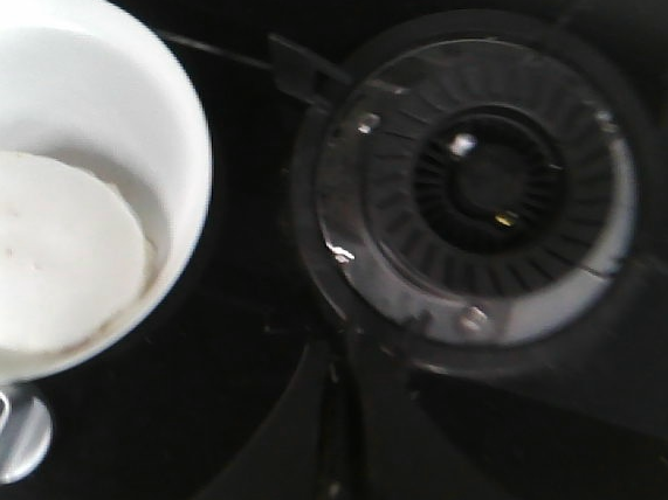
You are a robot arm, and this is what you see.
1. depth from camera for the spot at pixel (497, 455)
0.272 meters.
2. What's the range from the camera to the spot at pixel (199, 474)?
0.265 meters.
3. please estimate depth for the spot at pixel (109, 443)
0.265 meters.
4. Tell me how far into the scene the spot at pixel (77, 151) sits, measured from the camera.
0.277 meters.
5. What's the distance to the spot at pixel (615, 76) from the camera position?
0.280 meters.
